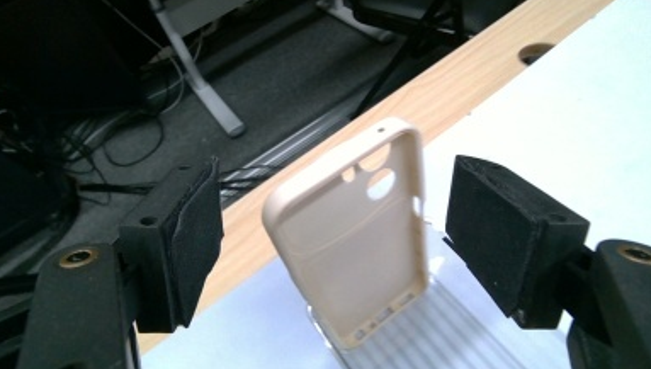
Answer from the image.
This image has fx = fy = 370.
- What depth does the camera see the point at (x=405, y=73) at?
- That's 1198 millimeters.
- From where this photo was taken, how far away is the point at (x=313, y=65)?
- The point at (x=313, y=65) sits about 1548 millimeters away.
- If I drew a straight line from the point at (x=313, y=65) to the point at (x=413, y=255), how long would it be?
- It's about 1415 millimeters.
- Find the depth of the point at (x=413, y=255).
- Approximately 248 millimeters.
- How long would a straight line from the point at (x=332, y=111) to the point at (x=405, y=73) be?
- That's roughly 297 millimeters.
